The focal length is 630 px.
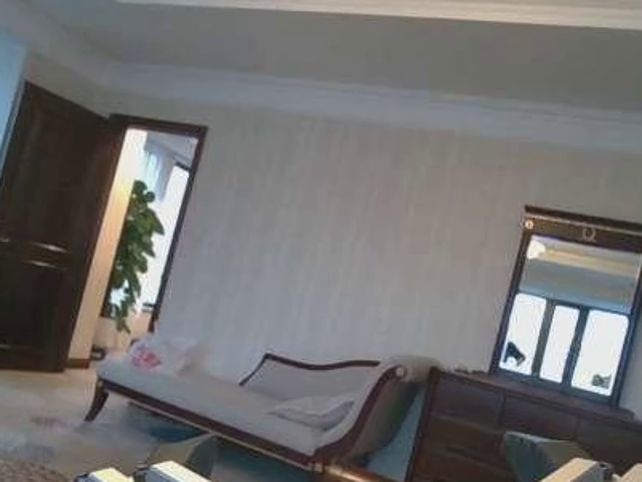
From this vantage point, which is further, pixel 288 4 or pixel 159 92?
pixel 159 92

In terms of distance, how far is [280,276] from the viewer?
429.3 centimetres

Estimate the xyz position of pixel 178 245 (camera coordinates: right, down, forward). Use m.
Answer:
(-1.040, 0.042, 4.651)

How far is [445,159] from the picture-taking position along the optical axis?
13.316ft

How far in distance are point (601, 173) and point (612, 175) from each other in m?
0.06

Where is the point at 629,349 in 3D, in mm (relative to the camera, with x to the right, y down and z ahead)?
(1703, 601, 3419)

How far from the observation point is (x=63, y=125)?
15.517ft

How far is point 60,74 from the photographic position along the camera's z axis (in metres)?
4.74

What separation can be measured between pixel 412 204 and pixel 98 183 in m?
2.49

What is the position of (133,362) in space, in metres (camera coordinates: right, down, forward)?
(-1.147, 0.747, 3.829)

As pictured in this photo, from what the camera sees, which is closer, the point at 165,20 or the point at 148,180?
the point at 165,20

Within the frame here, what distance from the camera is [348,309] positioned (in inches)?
159.92

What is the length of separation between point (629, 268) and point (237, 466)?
2.49 metres

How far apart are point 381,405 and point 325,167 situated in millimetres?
1761

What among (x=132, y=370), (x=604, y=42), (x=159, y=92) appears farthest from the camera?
(x=159, y=92)

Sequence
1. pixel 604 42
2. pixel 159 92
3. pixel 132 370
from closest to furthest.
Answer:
pixel 604 42, pixel 132 370, pixel 159 92

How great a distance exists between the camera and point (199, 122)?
4822 mm

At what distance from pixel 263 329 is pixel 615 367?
7.185 feet

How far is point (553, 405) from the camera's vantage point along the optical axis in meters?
3.09

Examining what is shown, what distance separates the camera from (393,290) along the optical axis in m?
3.98

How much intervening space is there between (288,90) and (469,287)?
6.280ft

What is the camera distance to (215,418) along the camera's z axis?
138.12 inches

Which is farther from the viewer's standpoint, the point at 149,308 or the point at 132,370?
the point at 149,308
